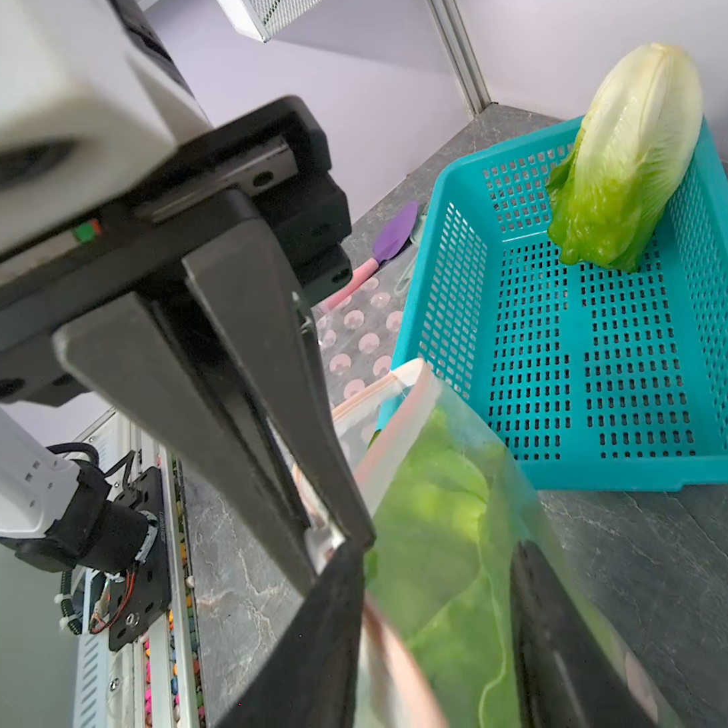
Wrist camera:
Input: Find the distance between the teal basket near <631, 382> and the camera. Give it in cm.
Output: 39.0 centimetres
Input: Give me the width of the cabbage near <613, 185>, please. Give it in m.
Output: 0.094 metres
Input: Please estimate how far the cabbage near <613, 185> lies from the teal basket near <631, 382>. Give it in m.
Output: 0.160 metres
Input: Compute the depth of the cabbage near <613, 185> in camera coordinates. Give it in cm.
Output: 38.6 centimetres
